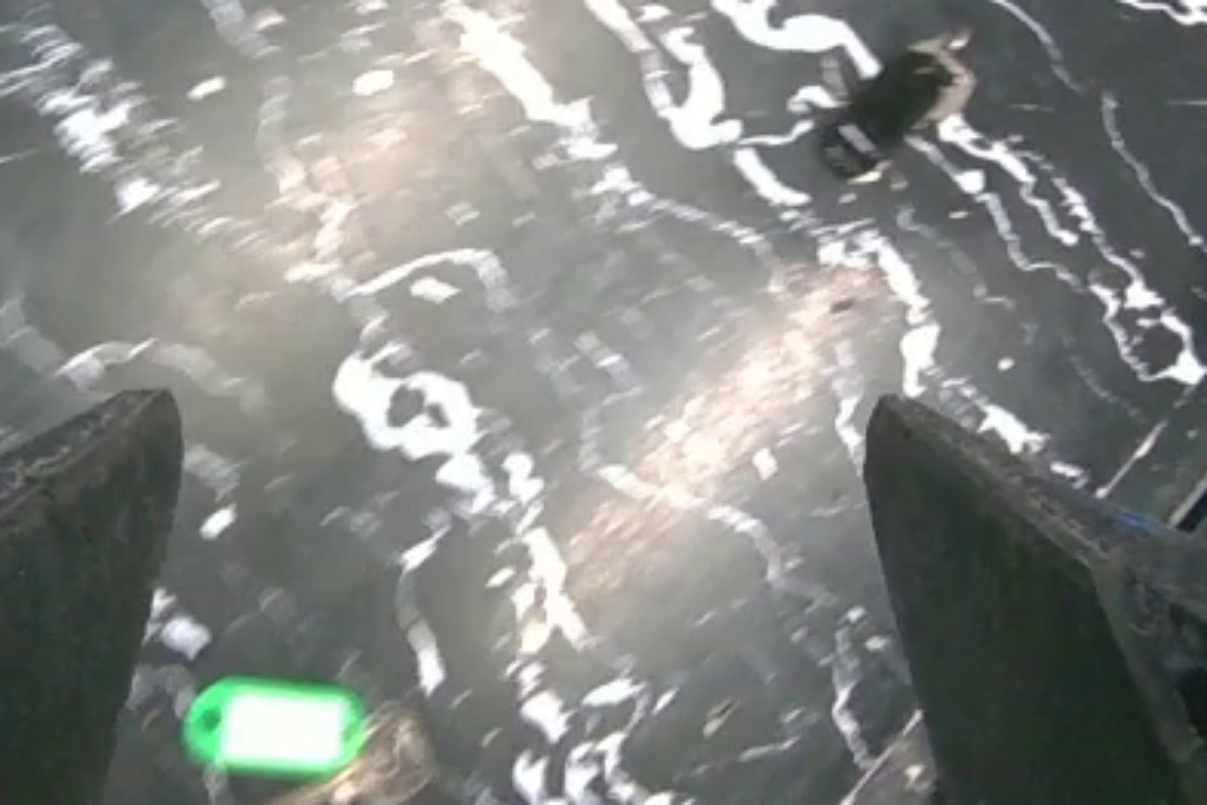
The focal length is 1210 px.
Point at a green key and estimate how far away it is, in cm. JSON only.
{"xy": [281, 726], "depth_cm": 33.9}
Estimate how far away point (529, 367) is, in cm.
36.3
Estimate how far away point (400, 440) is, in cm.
35.5
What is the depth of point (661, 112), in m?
0.38
